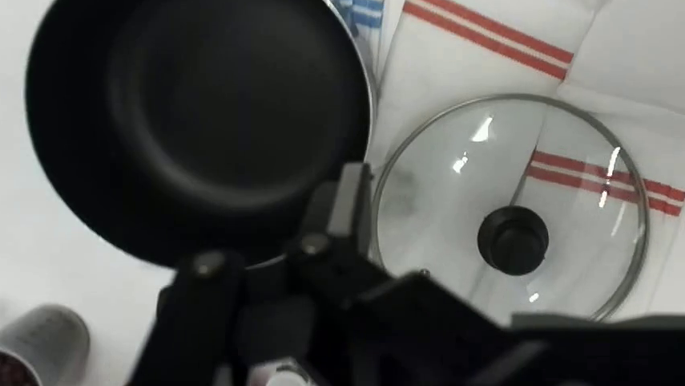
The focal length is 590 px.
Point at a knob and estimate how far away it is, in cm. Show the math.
Pixel: (513, 241)
Edge pixels: (478, 229), (546, 250)
Size in the image = sqrt((546 - 478)^2 + (250 - 229)^2) = 71 px
Real size: about 6.0 cm
Distance = focal length * real size / size in the image = 590 * 6.0 / 71 = 49.9 cm
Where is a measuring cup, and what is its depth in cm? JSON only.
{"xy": [57, 339], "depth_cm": 52.1}
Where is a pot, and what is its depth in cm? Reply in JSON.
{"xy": [224, 78], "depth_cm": 49.8}
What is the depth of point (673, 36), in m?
0.501
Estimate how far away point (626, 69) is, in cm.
50.5
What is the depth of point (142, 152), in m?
0.497
